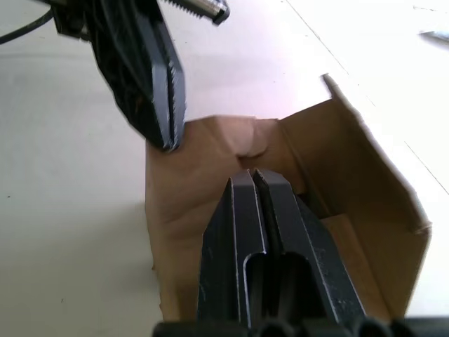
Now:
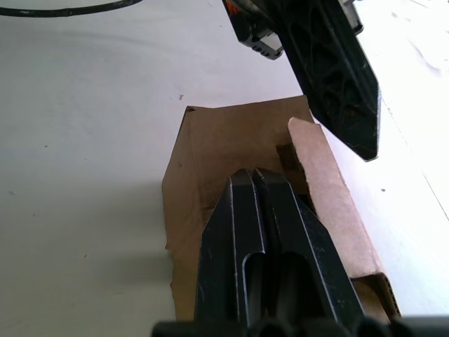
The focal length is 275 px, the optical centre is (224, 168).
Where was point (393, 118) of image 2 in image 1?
[358, 97]
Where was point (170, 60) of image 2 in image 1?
hidden
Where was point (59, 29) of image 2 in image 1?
[5, 84]
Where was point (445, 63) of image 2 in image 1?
[401, 32]
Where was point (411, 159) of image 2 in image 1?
[381, 134]
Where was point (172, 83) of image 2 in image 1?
hidden
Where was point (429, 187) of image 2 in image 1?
[403, 159]
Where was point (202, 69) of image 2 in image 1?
hidden
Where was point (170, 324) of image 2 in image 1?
on the gripper
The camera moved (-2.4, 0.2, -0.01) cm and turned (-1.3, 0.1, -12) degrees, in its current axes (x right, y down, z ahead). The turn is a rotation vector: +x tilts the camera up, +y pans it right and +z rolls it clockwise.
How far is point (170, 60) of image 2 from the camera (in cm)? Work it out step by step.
Same point in image 1: hidden, so can't triangulate
Depth by eye ≈ 22.0 cm
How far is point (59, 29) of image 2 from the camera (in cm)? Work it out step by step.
Same point in image 1: (5, 84)
Lens distortion: too large to triangulate
Depth by eye ≈ 19.4 cm
